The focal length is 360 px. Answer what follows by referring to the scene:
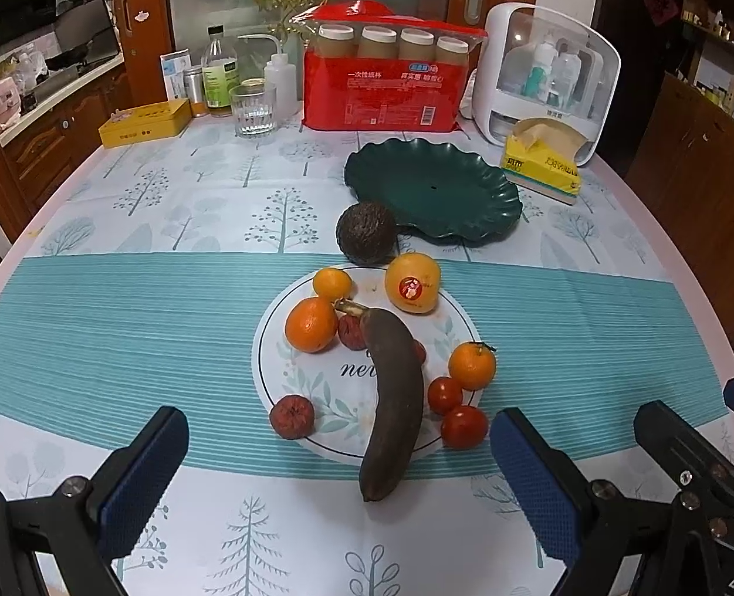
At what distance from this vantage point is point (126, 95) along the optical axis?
148.6 cm

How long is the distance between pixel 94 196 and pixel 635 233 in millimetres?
908

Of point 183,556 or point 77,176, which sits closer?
point 183,556

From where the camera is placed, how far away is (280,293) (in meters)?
0.342

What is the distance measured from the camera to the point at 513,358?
0.317 meters

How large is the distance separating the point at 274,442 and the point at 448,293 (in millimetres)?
221

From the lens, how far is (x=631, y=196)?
1.952 feet

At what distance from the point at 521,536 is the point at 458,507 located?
60mm

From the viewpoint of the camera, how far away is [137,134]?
552 millimetres

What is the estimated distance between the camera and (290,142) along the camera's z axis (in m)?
0.552

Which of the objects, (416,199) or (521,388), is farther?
(416,199)

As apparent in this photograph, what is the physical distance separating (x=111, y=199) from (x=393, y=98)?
0.489 meters

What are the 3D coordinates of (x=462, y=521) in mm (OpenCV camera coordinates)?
(73, 161, 220)

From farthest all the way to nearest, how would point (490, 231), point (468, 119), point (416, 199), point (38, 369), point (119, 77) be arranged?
point (119, 77), point (468, 119), point (416, 199), point (490, 231), point (38, 369)

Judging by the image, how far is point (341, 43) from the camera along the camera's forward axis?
1.495 ft

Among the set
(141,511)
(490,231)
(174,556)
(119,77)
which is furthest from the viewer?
(119,77)

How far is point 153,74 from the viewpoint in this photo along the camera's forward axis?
1.977ft

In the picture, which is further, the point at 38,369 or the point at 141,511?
the point at 38,369

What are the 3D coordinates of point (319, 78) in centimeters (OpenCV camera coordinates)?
(-6.9, -35.4, 50.0)

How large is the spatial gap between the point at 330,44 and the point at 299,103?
0.763 feet

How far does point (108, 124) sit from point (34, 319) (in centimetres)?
47.6

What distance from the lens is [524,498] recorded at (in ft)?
0.278

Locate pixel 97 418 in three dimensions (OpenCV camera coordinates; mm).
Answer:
(-230, 103, 233)
